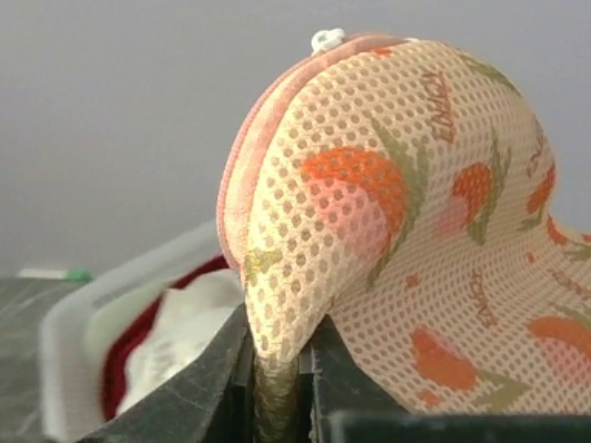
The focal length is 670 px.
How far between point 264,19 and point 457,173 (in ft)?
1.432

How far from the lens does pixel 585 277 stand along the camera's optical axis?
0.177 metres

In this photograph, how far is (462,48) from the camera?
0.502 metres

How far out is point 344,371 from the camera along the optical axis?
0.102m

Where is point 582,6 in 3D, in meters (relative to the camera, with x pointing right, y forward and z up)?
(0.195, 0.452, 0.145)

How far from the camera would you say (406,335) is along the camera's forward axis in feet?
0.448

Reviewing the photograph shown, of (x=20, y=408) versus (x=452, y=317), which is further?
(x=20, y=408)

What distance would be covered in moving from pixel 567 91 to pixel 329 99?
0.415 meters

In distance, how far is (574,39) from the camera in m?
0.466

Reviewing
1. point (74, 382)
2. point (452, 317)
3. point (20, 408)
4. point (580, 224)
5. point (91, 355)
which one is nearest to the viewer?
point (452, 317)

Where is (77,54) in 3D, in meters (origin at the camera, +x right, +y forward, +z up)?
(-0.208, 0.651, 0.159)

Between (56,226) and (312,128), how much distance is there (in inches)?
30.75

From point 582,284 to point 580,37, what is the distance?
0.346 m

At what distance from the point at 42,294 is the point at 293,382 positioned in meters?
0.856

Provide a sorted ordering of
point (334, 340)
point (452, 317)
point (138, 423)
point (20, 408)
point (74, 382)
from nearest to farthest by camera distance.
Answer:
1. point (138, 423)
2. point (334, 340)
3. point (452, 317)
4. point (74, 382)
5. point (20, 408)

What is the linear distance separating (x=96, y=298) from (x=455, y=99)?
1.942ft

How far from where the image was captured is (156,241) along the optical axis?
2.615 ft

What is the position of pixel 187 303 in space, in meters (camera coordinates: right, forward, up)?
(-0.104, 0.648, -0.080)

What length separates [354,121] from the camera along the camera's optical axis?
132 mm

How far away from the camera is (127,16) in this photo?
23.60 inches

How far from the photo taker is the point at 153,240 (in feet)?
2.611

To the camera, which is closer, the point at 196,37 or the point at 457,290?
the point at 457,290

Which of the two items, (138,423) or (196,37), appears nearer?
(138,423)
